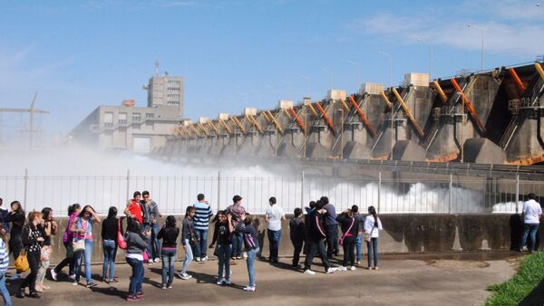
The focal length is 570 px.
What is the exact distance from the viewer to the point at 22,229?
9.97 metres

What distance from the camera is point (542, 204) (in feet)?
63.7

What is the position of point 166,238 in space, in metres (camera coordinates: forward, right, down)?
(9.97, -1.86, 1.51)

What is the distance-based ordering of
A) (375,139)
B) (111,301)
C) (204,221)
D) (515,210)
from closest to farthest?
1. (111,301)
2. (204,221)
3. (515,210)
4. (375,139)

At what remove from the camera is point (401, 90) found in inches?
2579

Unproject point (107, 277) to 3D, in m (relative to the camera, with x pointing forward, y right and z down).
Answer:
(10.91, -3.17, 2.40)

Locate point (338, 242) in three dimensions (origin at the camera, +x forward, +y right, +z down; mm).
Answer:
(13906, 1639, 2196)

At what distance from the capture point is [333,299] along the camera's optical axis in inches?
379

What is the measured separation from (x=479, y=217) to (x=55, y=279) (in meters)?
10.9

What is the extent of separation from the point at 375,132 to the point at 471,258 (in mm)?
55368

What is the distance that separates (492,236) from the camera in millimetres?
15562

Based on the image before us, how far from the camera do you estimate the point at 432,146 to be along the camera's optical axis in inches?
2162

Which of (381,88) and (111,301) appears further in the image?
(381,88)

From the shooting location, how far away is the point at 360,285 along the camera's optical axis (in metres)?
10.8

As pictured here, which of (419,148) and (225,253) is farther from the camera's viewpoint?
(419,148)

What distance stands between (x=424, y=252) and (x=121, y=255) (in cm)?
774

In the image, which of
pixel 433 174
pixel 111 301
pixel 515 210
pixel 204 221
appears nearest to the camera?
pixel 111 301

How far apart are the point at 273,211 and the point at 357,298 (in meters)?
3.51

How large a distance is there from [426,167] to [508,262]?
91.5 ft

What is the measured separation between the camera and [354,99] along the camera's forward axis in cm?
7575

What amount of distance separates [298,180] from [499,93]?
41096 millimetres

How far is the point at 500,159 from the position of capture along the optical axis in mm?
43094

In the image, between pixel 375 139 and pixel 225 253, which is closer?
pixel 225 253
